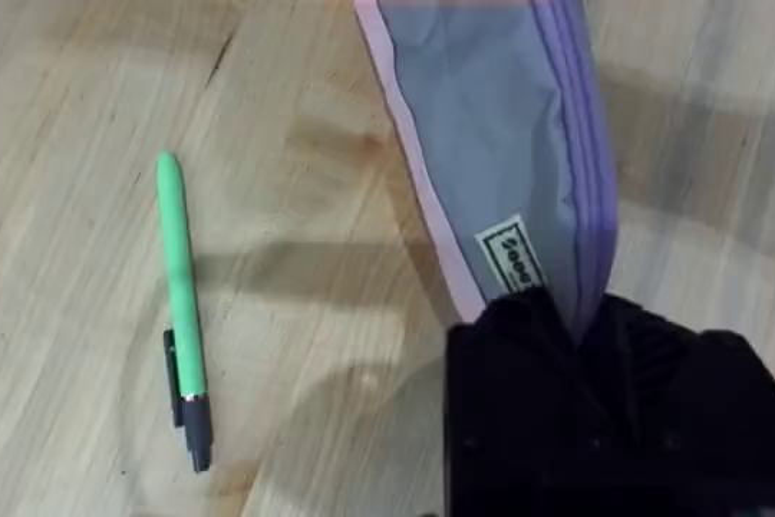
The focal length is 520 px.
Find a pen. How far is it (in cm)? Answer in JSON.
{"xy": [178, 338], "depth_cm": 23.6}
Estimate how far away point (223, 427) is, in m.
0.240
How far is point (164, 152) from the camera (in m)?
0.246
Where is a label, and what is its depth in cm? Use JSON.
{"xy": [504, 243], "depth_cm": 19.3}
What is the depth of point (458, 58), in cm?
18.9
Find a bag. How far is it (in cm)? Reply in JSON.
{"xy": [482, 65], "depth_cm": 18.5}
